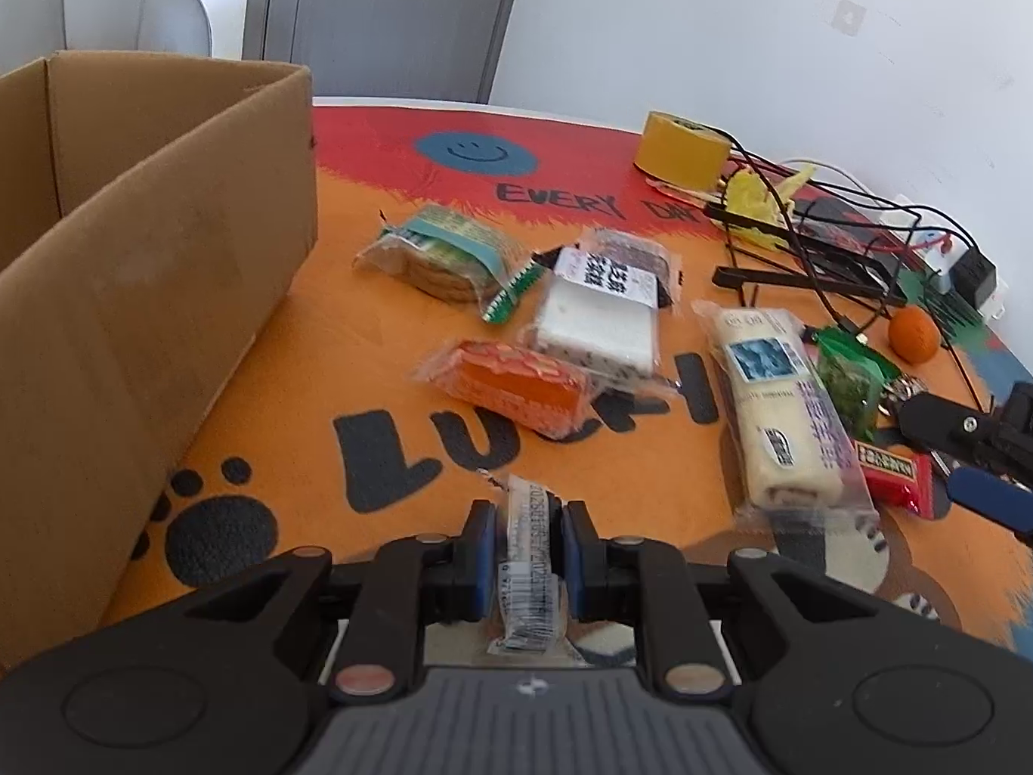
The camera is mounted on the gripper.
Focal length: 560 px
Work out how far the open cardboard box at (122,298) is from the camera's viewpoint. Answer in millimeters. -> 96
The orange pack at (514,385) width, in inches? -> 1.0
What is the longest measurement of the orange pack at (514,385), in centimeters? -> 5.3
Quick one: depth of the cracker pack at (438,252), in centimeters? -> 24.0
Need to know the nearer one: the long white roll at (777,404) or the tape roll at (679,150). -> long white roll
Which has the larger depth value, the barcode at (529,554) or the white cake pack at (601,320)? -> white cake pack
